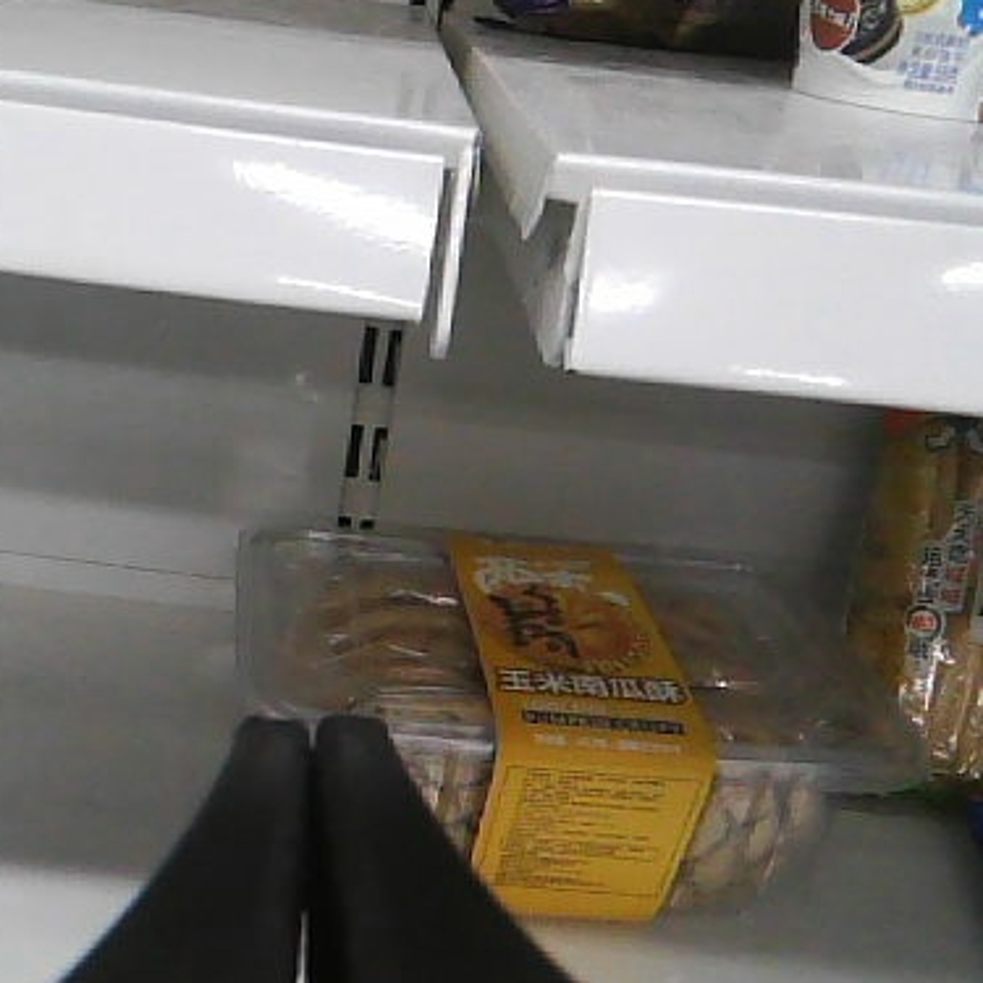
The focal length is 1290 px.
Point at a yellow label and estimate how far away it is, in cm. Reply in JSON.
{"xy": [606, 740], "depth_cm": 42.5}
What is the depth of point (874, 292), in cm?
20.0
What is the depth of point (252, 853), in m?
0.090
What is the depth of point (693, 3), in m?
0.428
